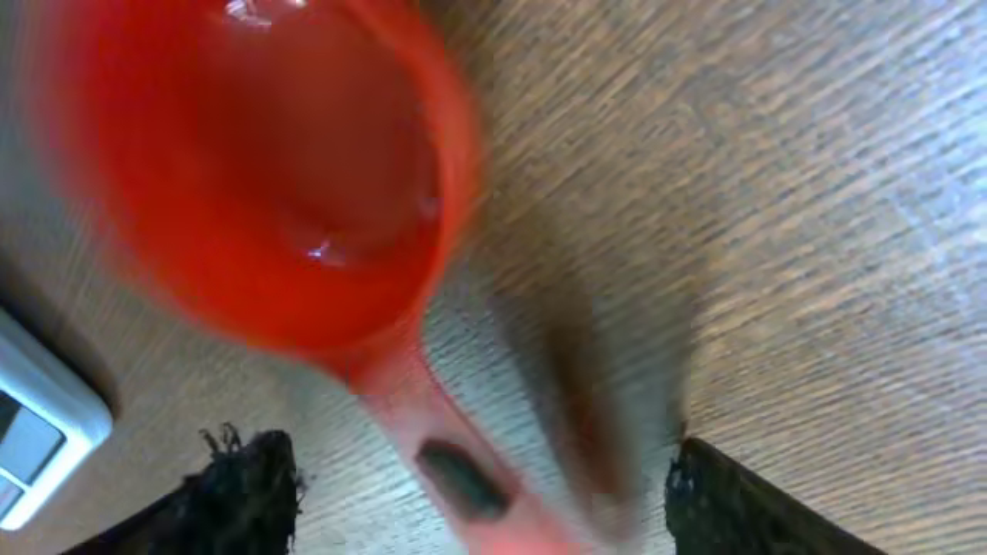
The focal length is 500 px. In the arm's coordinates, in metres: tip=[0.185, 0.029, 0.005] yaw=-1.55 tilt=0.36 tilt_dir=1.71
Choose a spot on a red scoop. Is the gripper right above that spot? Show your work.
Red scoop: at (262, 170)
Going straight down, the gripper lands at: (516, 403)
Error right in the image ≈ -0.051 m
Error up in the image ≈ 0.048 m
Image right, in the arm's axes = (cos(yaw), sin(yaw)) = (cos(-1.55), sin(-1.55)) = (0.021, -1.000)
Image up, in the arm's axes = (-sin(yaw), cos(yaw)) = (1.000, 0.021)
Move = error right × image right + error up × image up = -0.051 × (0.021, -1.000) + 0.048 × (1.000, 0.021) = (0.047, 0.052) m
New position = tip + move = (0.185, 0.029) + (0.047, 0.052) = (0.232, 0.081) m
Length of the move = √(0.047² + 0.052²) = 0.070 m
Lined up (within 0.02 m)? 0.070 ≥ 0.02, so no
